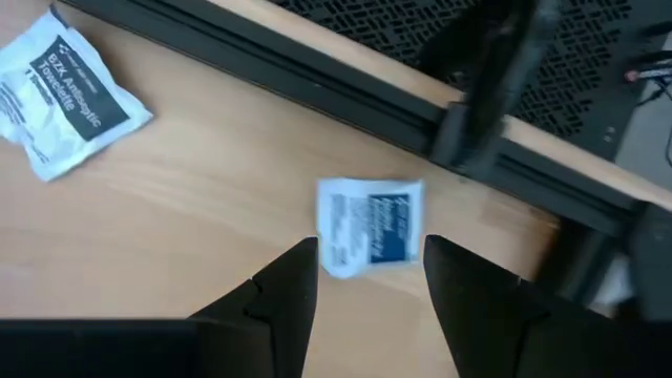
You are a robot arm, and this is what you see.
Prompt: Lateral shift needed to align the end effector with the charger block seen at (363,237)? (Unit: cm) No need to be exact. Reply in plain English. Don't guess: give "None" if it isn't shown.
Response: None

